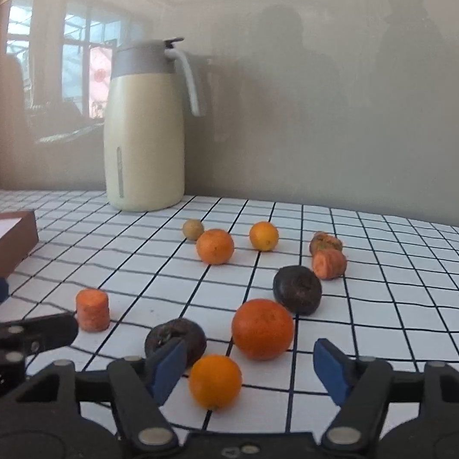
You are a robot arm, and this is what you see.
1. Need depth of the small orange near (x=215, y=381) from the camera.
16.8 cm
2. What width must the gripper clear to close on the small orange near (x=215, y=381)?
3.1 cm
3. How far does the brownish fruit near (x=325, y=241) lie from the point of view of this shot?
33.4 cm
